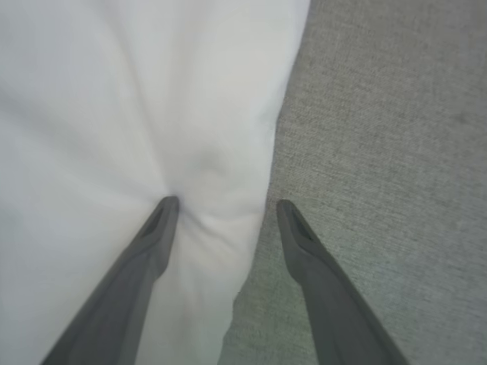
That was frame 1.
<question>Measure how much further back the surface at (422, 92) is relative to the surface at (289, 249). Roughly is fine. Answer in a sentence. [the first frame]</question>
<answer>The gap is 3 cm.</answer>
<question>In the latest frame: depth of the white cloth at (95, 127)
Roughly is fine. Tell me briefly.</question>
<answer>10 cm, roughly.</answer>
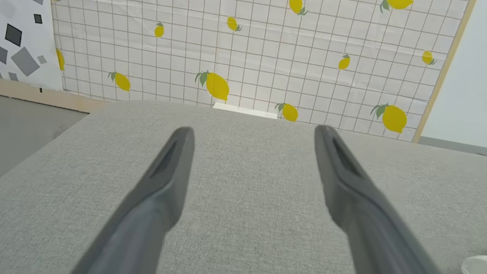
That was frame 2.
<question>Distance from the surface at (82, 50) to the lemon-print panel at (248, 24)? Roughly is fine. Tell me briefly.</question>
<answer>Somewhere around 59 cm.</answer>
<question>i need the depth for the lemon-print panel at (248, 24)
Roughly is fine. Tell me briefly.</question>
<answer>Approximately 93 cm.</answer>
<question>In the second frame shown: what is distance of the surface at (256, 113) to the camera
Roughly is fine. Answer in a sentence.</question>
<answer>I'd say 105 cm.</answer>
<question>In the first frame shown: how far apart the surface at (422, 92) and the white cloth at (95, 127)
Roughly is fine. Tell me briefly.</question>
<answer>Looks like 15 cm.</answer>
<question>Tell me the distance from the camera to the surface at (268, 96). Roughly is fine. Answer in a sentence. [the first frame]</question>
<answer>I'd estimate 11 cm.</answer>
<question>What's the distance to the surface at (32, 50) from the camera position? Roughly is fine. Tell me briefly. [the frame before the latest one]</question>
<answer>10 cm.</answer>
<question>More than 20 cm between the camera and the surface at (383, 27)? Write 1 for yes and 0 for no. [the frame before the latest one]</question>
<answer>0</answer>
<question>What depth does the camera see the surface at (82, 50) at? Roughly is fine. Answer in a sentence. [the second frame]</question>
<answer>It's about 104 cm away.</answer>
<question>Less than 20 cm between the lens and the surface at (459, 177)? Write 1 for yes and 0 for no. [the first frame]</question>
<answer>1</answer>
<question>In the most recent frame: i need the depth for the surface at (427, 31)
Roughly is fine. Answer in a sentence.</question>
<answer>It's roughly 87 cm from the lens.</answer>
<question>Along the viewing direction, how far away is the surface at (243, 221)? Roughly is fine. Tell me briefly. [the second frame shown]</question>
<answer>Looks like 31 cm.</answer>
